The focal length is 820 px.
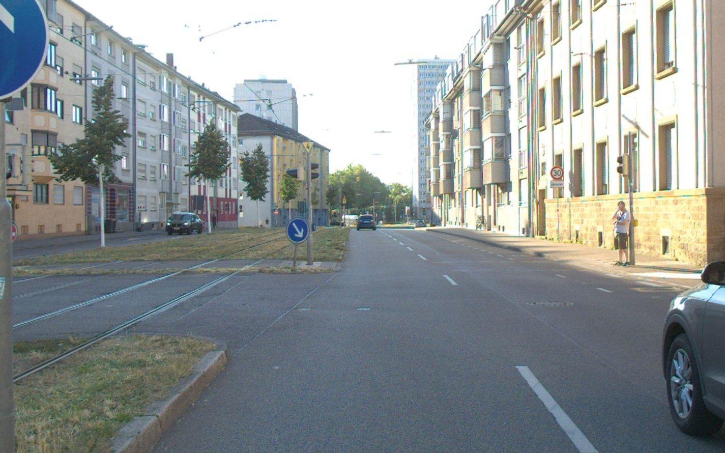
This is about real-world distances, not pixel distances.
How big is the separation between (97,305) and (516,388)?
8.29m

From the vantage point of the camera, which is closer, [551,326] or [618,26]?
[551,326]

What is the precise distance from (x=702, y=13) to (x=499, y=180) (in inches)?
1123

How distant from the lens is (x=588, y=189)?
3270 centimetres

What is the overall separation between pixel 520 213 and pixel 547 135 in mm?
7547

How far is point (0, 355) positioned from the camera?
351 inches

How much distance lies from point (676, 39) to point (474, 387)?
63.8 feet

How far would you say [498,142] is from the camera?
1979 inches

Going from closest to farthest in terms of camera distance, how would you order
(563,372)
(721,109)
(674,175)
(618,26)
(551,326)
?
(563,372)
(551,326)
(721,109)
(674,175)
(618,26)

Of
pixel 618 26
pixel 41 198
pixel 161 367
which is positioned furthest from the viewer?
pixel 41 198

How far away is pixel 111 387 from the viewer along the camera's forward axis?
21.5ft

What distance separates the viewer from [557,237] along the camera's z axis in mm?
37567

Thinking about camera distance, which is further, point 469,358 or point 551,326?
point 551,326

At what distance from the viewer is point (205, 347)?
847cm

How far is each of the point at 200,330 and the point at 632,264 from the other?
15880 millimetres

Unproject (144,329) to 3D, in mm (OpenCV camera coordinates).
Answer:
(-2712, 1218, 10359)

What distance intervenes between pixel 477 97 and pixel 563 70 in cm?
2390

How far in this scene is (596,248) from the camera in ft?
99.9

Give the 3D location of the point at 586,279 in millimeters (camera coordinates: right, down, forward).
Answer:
(5215, 1170, 19008)

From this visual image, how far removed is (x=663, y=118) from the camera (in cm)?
2485

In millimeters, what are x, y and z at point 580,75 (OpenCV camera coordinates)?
(8956, -5911, 33323)

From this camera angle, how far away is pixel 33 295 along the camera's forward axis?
1490 centimetres

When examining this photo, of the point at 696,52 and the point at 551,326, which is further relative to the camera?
the point at 696,52
